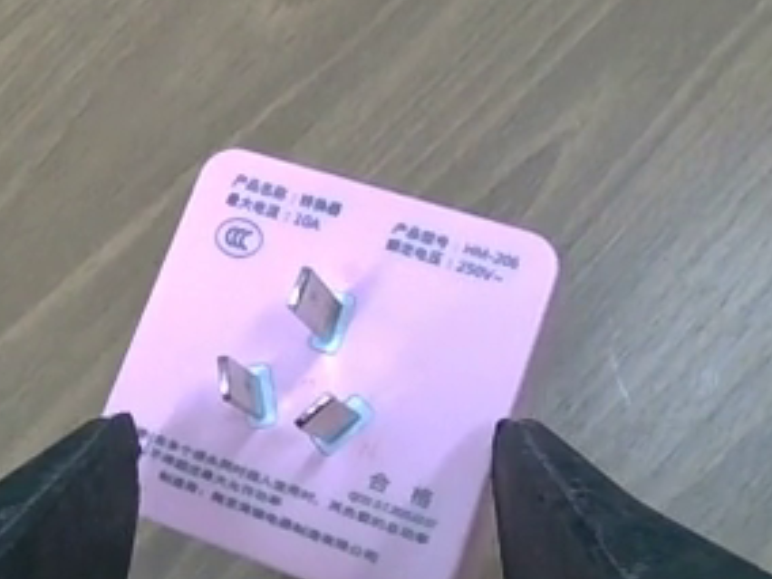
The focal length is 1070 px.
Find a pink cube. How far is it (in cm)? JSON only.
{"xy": [338, 381], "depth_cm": 15.7}
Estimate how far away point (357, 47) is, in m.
0.242
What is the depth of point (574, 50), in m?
0.233
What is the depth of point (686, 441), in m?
0.206
